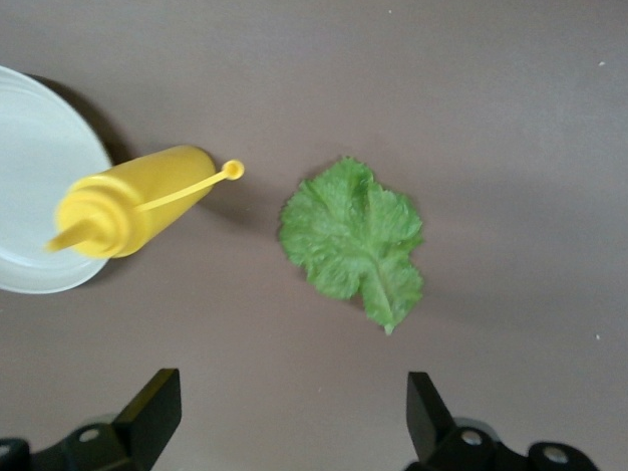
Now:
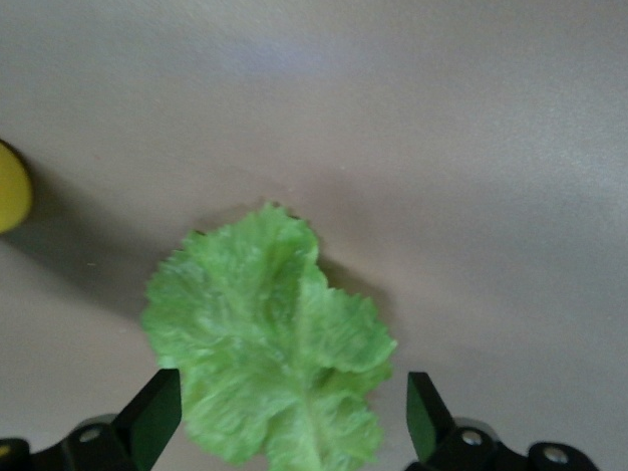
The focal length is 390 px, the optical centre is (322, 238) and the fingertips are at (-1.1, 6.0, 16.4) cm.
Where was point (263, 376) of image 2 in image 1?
[352, 253]
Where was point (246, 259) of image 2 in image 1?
[338, 187]
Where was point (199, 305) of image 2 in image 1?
[312, 220]
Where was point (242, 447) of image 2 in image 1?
[348, 290]
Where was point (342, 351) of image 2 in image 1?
[394, 227]
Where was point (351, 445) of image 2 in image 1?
[406, 291]
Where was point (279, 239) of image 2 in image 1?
[353, 174]
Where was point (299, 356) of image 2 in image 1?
[370, 237]
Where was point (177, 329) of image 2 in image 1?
[301, 236]
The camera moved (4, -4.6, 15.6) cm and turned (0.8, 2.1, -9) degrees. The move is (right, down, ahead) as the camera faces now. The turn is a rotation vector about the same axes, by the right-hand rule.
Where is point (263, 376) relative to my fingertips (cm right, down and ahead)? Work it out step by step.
Same point in image 1: (352, 253)
Lens distortion: small
With the camera's turn undone = (352, 253) rotated by (-0.8, -2.1, 9) degrees = (335, 262)
Disparity in y = 262 - 376 = -114 px
Pixels from centre = 262 - 238 = 24 px
Depth = (focal length · move down - pixels from centre · move ahead) / disparity = (390 · (-4.6) - 24 · 15.6) / (-114) = (-1794 - 374.4) / (-114) = -2168.4 / (-114) = 19.0 cm
Right of the camera = (x - centre x) · depth / focal length = (263 - 322) · 19.0 / 390 = -2.9 cm
Down from the camera = (y - centre y) · depth / focal length = (376 - 238) · 19.0 / 390 = 6.7 cm
Offset = (right, down, depth) - fingertips = (-2.9, 6.7, 19.0) - (-1.1, 6.0, 16.4) = (-1.8, 0.7, 2.6) cm
Would the fingertips close on that exact spot? no
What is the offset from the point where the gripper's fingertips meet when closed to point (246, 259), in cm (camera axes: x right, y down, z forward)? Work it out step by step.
Same point in image 1: (338, 187)
Lens distortion: small
With the camera's turn undone = (338, 187) rotated by (-0.8, -2.1, 9) degrees = (331, 195)
Disparity in x = 331 - 246 = 85 px
Pixels from centre = 331 - 322 = 9 px
Depth = (focal length · move right - pixels from centre · move ahead) / disparity = (390 · 4 - 9 · 15.6) / 85 = (1560 - 140.4) / 85 = 1419.6 / 85 = 16.7 cm
Right of the camera = (x - centre x) · depth / focal length = (246 - 322) · 16.7 / 390 = -3.3 cm
Down from the camera = (y - centre y) · depth / focal length = (259 - 238) · 16.7 / 390 = 0.9 cm
Offset = (right, down, depth) - fingertips = (-3.3, 0.9, 16.7) - (-1.1, 6.0, 16.4) = (-2.2, -5.1, 0.3) cm
Would the fingertips close on that exact spot? no
